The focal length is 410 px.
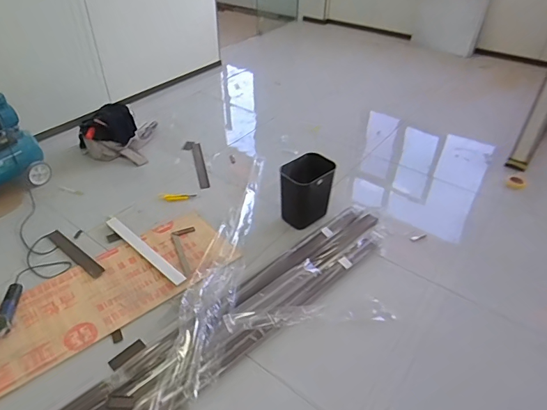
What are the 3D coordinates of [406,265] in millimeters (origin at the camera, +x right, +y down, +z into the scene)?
(678, 309, 2105)

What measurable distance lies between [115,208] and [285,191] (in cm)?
110.1

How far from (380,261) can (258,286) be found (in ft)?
2.253

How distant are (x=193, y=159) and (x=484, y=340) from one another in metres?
2.034

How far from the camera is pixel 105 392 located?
1465 mm

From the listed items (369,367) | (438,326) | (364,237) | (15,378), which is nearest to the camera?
(15,378)

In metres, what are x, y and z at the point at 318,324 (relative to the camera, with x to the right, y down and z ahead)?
(0.193, 0.511, 1.759)

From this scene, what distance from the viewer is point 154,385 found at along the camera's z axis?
1512mm

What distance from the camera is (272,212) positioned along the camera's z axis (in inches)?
97.31

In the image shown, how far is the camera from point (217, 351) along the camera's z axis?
1.579 m

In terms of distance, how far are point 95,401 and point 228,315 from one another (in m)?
0.571

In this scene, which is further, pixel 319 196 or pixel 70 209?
pixel 70 209

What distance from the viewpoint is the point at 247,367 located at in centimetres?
158.3

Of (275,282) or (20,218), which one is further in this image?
(20,218)

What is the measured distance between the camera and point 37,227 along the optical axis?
7.352 ft

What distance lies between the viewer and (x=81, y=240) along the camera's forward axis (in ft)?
6.935

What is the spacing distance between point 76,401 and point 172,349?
0.393m

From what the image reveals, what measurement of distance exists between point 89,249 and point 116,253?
0.153m

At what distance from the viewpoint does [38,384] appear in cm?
151.8

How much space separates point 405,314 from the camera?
1.899 meters

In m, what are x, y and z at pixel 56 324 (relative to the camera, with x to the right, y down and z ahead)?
(-0.954, 0.527, 1.757)

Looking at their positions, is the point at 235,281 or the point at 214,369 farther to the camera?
the point at 235,281

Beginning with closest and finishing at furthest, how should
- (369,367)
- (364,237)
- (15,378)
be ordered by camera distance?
(15,378) → (369,367) → (364,237)
